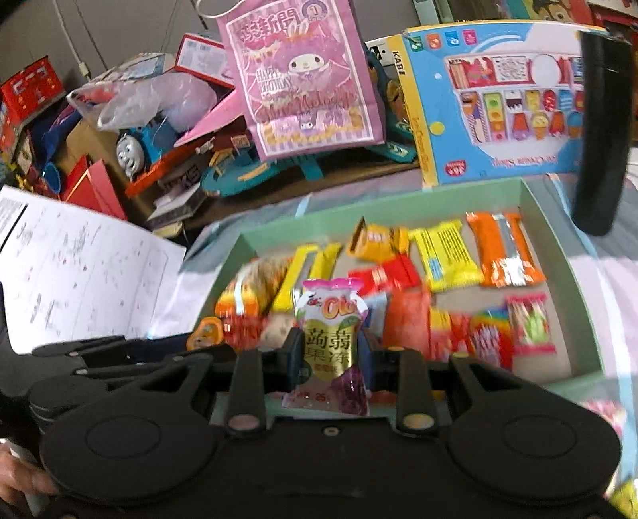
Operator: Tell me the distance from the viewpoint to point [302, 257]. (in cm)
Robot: 36.5
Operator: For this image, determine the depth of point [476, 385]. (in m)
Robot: 0.066
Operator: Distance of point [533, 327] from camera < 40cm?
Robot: yes
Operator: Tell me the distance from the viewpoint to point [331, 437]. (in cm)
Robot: 5.2
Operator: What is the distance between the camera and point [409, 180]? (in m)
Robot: 0.443
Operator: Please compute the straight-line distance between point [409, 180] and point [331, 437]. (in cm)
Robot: 44.1
